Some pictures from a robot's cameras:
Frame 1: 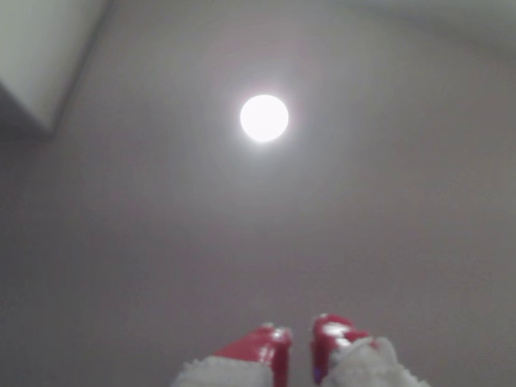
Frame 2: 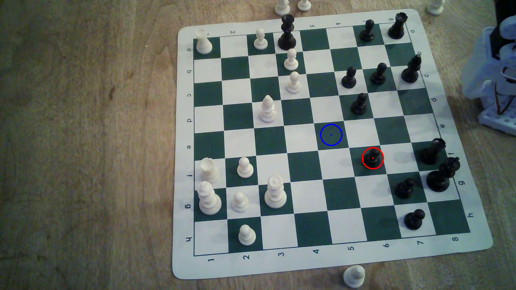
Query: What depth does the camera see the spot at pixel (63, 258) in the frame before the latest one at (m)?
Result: 1.094 m, roughly.
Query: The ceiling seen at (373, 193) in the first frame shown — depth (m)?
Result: 1.115 m from the camera.
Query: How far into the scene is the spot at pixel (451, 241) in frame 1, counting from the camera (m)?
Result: Looks like 1.097 m.
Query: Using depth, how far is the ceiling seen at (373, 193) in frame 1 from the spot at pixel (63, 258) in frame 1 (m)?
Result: I get 0.626 m.
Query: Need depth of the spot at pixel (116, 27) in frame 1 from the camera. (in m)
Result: Estimated at 1.181 m.
